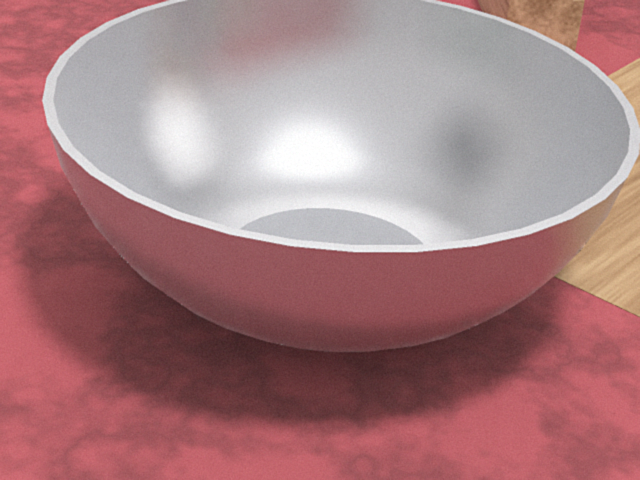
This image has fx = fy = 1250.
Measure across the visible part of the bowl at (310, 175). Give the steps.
Real span ≈ 15.3 cm
Edge pixels: (66, 175), (627, 175)
Span in the image = 627 - 66 = 561 px
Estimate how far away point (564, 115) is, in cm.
40.9
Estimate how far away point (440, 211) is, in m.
0.430
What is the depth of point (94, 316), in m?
0.380
